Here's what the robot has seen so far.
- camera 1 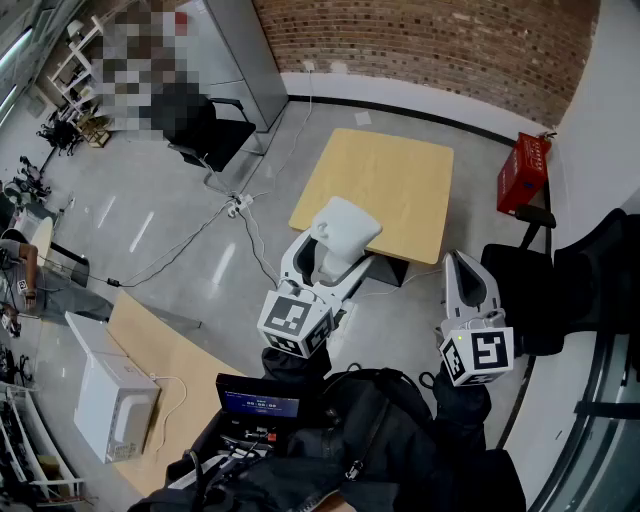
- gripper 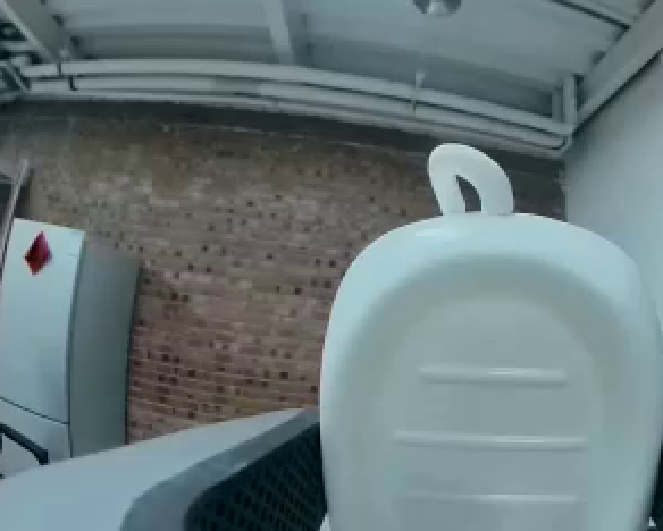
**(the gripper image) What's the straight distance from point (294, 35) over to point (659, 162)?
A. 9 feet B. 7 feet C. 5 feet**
B. 7 feet

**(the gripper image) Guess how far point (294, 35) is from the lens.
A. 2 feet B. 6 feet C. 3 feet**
B. 6 feet

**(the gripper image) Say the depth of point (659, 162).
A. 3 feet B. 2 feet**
A. 3 feet

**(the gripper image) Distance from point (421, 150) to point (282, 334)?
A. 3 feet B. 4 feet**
B. 4 feet

